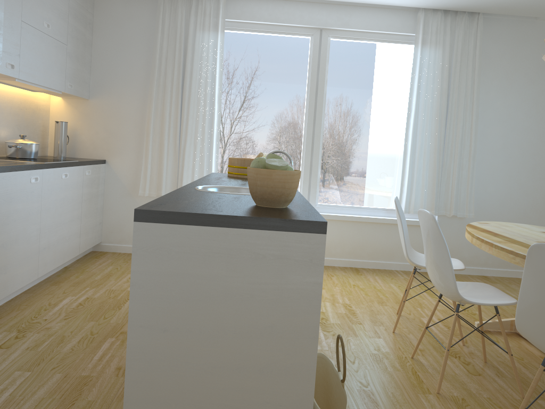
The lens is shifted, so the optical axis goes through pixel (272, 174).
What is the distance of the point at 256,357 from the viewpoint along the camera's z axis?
58.6 inches

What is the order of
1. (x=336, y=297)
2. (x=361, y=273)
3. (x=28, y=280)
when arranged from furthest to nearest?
(x=361, y=273) → (x=336, y=297) → (x=28, y=280)

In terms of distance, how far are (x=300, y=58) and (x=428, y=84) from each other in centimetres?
133

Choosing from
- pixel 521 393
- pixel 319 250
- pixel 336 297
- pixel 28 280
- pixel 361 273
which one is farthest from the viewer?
pixel 361 273

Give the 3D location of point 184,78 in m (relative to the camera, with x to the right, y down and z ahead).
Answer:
(-0.88, -0.97, 4.72)

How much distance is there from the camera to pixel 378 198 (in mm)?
5031

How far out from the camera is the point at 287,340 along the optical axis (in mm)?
1488

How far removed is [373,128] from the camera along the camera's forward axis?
4991 millimetres

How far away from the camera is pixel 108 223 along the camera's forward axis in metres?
4.87

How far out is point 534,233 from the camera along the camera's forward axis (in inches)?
126

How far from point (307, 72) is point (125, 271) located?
2.67 m

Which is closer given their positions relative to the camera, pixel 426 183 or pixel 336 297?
pixel 336 297

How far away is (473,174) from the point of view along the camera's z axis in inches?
192

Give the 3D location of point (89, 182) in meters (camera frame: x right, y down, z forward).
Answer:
(-1.72, 0.07, 4.42)

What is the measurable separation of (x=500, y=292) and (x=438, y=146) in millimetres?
2445

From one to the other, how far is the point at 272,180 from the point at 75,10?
3.53 meters

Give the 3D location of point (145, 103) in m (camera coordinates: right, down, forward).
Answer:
(-1.30, -0.73, 4.82)

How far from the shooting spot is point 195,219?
146 cm

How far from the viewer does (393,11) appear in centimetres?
484

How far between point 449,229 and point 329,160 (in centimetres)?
146

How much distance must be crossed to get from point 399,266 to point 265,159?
3624 mm

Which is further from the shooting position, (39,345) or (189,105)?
(189,105)
